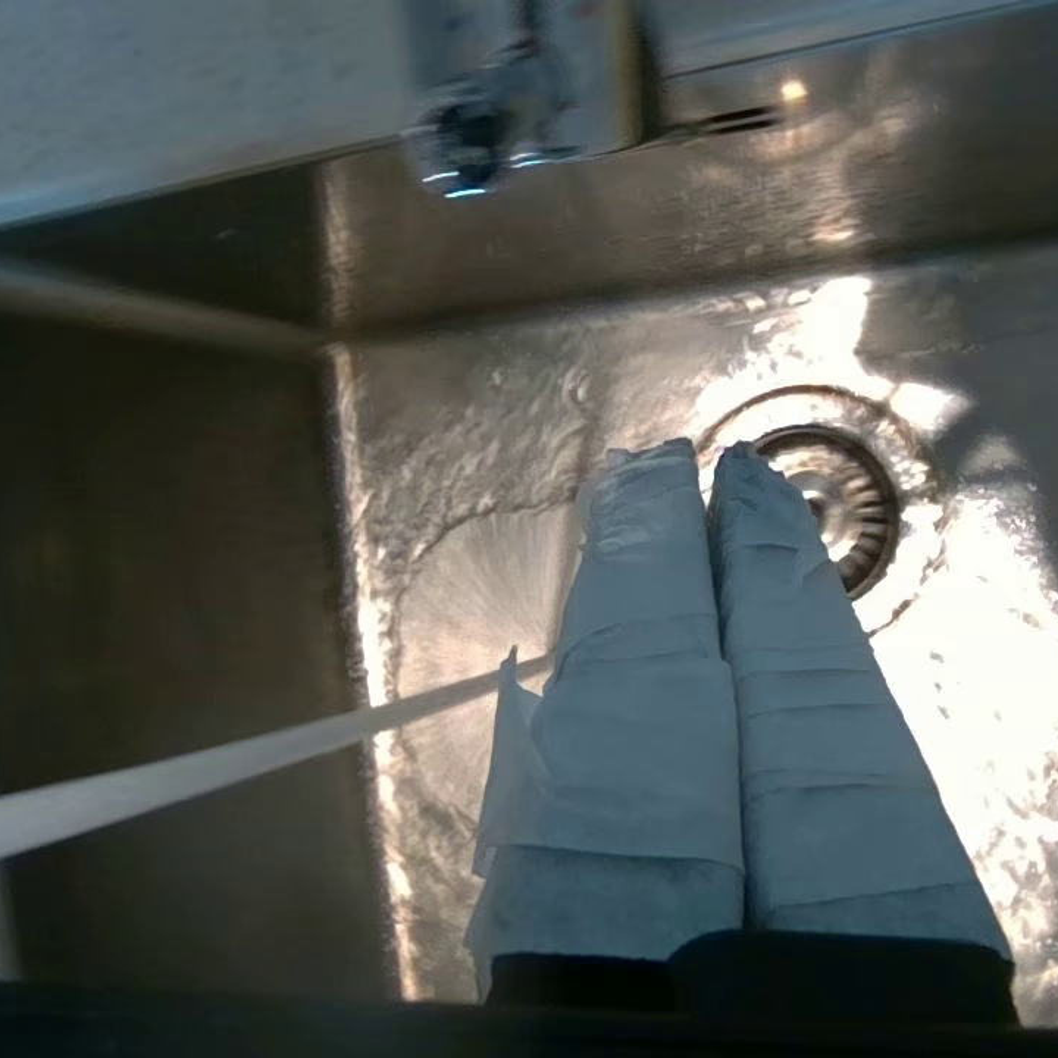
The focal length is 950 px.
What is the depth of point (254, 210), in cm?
30.2
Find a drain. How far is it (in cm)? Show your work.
Position in the image: (829, 465)
Edge pixels: (799, 426), (888, 565)
Apparent size = √((888 − 799)² + (565 − 426)²) = 165 px
Physical size ≈ 7.5 cm
Distance from the camera = focal length × physical size / apparent size = 950 × 7.5 / 165 = 43.2 cm
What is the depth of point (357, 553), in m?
0.502
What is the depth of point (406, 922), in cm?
50.0
